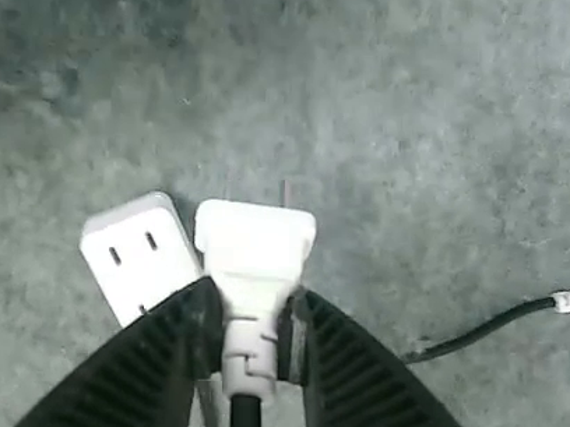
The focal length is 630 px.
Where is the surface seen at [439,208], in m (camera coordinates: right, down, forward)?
(0.057, -0.002, 0.234)

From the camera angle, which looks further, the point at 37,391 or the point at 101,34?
the point at 37,391

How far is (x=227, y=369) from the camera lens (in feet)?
0.410

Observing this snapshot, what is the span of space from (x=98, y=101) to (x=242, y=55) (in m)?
0.049

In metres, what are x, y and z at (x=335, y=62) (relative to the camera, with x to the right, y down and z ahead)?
(0.017, -0.052, 0.214)

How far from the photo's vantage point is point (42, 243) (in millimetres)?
211

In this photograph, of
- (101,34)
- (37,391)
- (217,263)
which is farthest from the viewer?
(37,391)

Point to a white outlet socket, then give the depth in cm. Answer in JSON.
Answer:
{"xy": [141, 256], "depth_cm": 20.1}

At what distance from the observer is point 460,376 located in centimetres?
25.4

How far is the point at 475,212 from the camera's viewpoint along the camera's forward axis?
23.7cm

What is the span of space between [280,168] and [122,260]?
0.202ft

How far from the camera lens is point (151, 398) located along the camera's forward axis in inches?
3.91

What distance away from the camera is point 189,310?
122 millimetres

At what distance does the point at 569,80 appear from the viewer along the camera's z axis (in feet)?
0.758

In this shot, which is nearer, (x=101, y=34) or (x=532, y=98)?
(x=101, y=34)

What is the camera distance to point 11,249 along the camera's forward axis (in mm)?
210

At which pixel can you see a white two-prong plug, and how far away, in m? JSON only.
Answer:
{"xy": [254, 240], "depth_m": 0.133}

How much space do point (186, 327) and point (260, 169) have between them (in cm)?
10.7

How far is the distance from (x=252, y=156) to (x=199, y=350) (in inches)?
4.20
